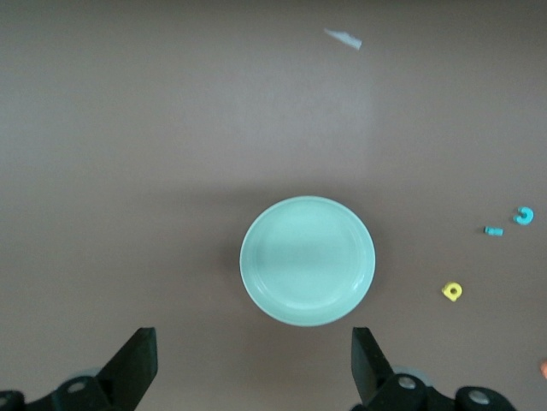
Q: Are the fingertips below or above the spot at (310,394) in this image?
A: above
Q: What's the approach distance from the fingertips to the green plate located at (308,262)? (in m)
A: about 0.338 m
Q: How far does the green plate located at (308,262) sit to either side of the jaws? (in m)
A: right by 0.058 m
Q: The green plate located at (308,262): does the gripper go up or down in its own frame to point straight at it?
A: down
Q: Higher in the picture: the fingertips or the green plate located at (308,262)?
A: the green plate located at (308,262)
